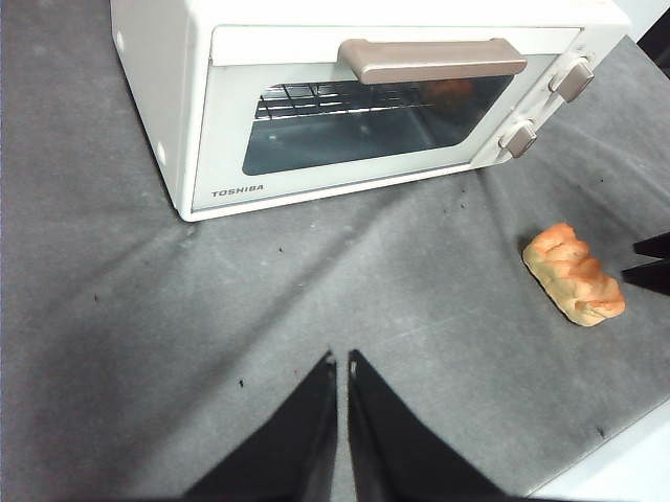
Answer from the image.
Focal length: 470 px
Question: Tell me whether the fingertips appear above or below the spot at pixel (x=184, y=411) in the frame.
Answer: The fingertips appear above the spot at pixel (x=184, y=411) in the frame.

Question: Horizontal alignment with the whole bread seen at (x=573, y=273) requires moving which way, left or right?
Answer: Pretty sure it's right.

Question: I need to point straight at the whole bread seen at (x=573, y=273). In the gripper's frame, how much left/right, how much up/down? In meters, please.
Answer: Move 0.223 m to the right and 0.110 m down.

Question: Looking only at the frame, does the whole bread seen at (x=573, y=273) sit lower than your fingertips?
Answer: No.

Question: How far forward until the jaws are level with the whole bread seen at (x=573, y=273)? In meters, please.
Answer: Close to 0.312 m.

